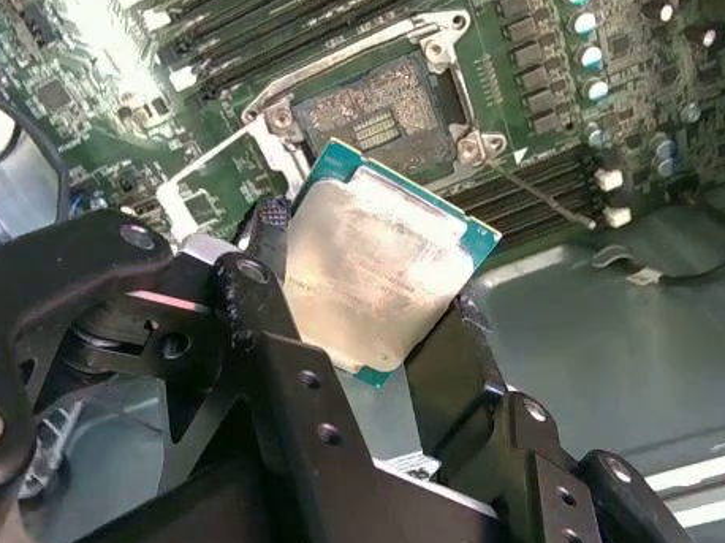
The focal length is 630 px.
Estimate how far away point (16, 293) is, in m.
0.079
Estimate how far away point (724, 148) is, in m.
0.281
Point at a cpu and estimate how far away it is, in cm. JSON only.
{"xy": [388, 273], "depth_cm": 14.3}
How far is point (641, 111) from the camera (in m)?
0.272
